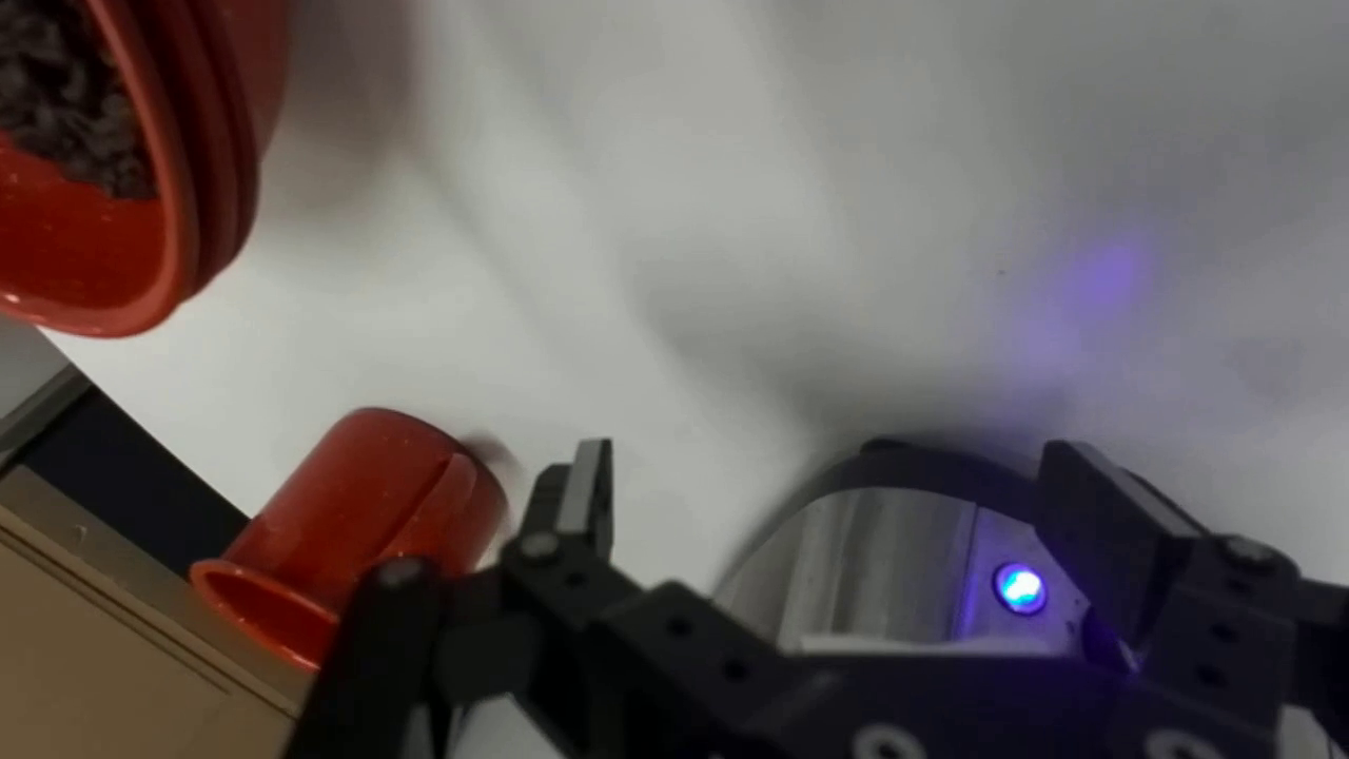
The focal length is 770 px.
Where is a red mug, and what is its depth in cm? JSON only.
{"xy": [370, 505], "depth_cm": 27.5}
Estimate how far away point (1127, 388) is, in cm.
17.5
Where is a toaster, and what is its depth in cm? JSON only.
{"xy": [863, 569], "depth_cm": 17.8}
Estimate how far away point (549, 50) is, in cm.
17.1
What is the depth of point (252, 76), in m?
0.146
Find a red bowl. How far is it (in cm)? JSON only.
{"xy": [217, 138], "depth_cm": 14.0}
